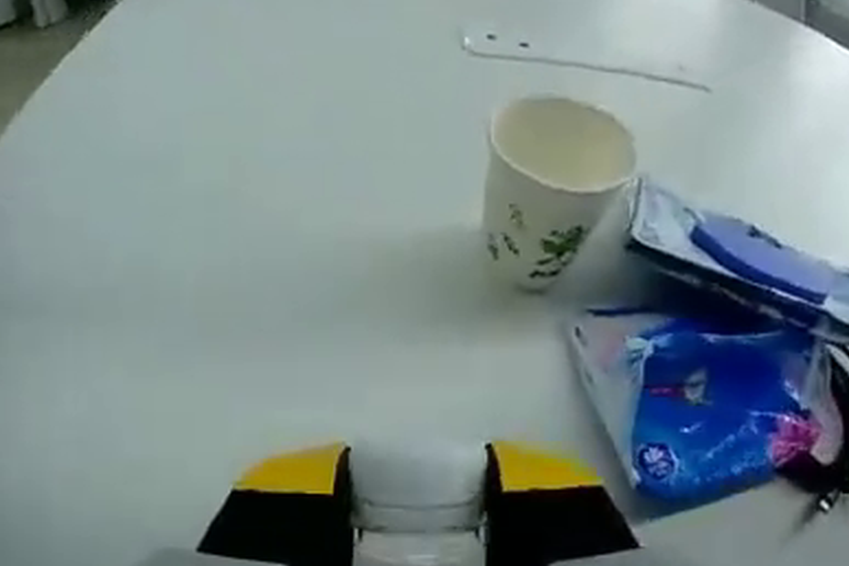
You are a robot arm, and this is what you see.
1. With pixel rows counted downward from the top edge, which has the smaller row number, the paper cup or the white cap seen at [417, 494]?
Options: the white cap | the paper cup
the paper cup
2. Would a student be correct in claiming the camera is closer to the flat white strip than to the white cap seen at [417, 494]?
Options: yes | no
no
3. Moving the white cap seen at [417, 494] and the flat white strip only sideways so that one eclipses the other as seen from the camera, which gets eclipsed, the flat white strip or the white cap seen at [417, 494]?
Options: the flat white strip | the white cap
the flat white strip
4. If the image centre were the origin and the x-axis pointed right, would the flat white strip's x value be negative or positive?
Options: negative | positive
positive
5. If this image were split down the middle into two tiles, which tile would lack the flat white strip, right or left?
Options: right | left
left
6. To stop the paper cup from being pushed sideways into the white cap seen at [417, 494], which side of the paper cup should a stopper go on, left or right, as the camera sees it?
Options: left | right
left
